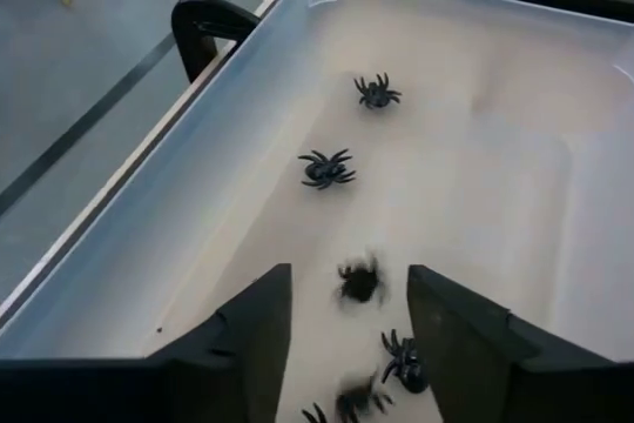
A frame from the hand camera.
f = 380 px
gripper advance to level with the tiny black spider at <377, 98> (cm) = 15.7
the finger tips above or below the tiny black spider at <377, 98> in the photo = below
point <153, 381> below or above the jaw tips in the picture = below
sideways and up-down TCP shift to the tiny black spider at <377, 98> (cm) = 2.8 right, 4.3 up
